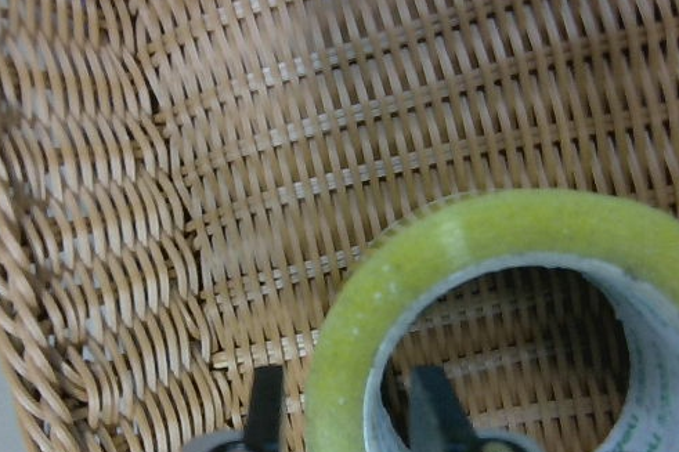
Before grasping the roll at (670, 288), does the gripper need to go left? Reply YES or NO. NO
